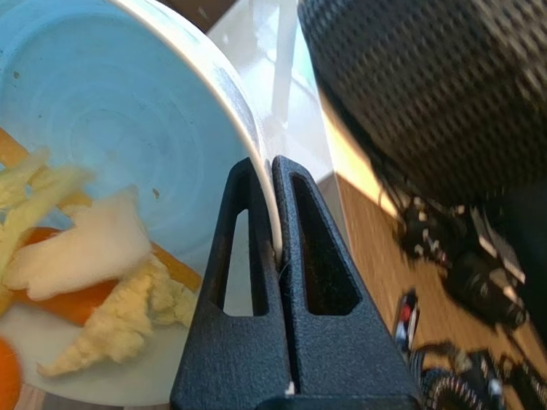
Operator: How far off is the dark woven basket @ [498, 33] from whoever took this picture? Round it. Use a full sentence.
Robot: The camera sees the dark woven basket @ [498, 33] at a depth of 15 inches.
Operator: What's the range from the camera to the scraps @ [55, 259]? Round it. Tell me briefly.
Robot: The scraps @ [55, 259] appear at a camera distance of 6 inches.
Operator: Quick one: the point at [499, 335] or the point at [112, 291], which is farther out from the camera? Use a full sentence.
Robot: Given the point at [112, 291] and the point at [499, 335], the farther one from the lens is the point at [499, 335].
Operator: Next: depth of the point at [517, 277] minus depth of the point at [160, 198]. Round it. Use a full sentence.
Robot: From the viewpoint, the point at [517, 277] is farther than the point at [160, 198] by approximately 14 inches.
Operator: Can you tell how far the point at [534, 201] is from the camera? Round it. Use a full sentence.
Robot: As far as I can tell, the point at [534, 201] is 31 inches from the camera.
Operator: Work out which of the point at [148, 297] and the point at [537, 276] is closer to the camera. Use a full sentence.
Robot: Depth-wise, of the point at [148, 297] and the point at [537, 276], the nearer is the point at [148, 297].
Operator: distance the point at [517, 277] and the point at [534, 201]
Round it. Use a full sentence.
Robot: The segment joining the point at [517, 277] and the point at [534, 201] has a length of 12 inches.
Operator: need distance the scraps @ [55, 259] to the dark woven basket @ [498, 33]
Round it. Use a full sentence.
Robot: A string stretched from the scraps @ [55, 259] to the dark woven basket @ [498, 33] would measure 15 inches.
